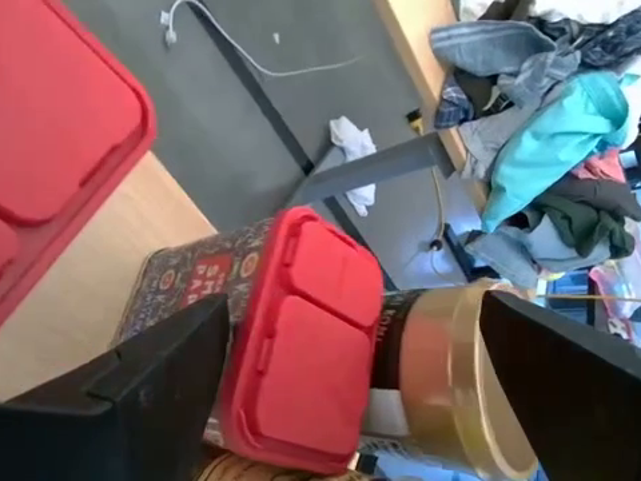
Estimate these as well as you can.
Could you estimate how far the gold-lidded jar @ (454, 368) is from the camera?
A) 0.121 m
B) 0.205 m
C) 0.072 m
A)

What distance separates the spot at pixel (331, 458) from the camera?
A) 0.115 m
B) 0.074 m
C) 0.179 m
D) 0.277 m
A)

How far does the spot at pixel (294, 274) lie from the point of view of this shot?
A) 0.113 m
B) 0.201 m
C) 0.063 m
A)

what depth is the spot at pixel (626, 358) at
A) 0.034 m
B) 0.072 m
B)

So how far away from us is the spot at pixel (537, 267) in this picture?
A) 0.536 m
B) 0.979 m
B)

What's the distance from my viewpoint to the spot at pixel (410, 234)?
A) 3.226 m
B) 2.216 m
B)

